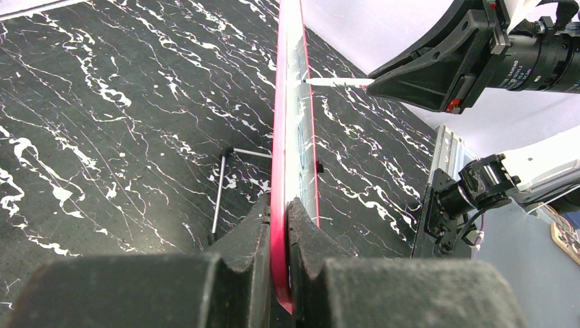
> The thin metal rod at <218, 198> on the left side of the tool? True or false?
True.
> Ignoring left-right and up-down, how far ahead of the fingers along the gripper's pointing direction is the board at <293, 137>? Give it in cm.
Around 2.5cm.
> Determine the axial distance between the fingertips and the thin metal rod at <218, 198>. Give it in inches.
Around 5.6in.
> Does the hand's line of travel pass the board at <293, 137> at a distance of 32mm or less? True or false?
True.
